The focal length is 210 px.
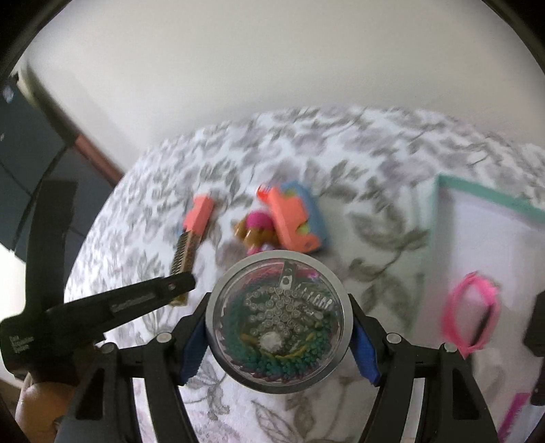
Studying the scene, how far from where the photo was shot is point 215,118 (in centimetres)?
50.6

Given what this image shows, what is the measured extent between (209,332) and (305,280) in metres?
0.053

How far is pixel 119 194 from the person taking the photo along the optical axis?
56.4 centimetres

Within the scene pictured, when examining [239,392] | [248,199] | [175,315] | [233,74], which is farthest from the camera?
[233,74]

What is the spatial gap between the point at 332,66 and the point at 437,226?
0.308 metres

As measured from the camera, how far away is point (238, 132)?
1.307 feet

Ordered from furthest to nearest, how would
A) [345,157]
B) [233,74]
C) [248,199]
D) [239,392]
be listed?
1. [233,74]
2. [248,199]
3. [345,157]
4. [239,392]

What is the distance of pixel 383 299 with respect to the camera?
0.146 meters

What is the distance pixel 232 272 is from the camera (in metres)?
0.102

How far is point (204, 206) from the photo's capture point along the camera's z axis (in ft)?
0.904

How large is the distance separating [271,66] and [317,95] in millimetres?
107

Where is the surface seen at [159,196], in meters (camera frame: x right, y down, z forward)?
(-0.237, -0.056, 0.397)

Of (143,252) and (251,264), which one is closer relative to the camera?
(251,264)

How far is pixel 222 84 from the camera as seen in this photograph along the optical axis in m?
0.405

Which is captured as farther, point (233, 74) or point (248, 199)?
point (233, 74)

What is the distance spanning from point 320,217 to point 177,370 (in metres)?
0.167

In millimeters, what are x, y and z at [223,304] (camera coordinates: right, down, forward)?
(-24, 40, 95)

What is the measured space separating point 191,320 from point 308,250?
119 mm

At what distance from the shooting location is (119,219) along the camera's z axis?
45.2 centimetres

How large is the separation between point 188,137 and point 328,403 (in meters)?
0.626

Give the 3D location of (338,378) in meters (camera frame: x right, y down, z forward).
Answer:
(0.051, 0.120, 0.124)

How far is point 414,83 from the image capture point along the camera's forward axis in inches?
9.09
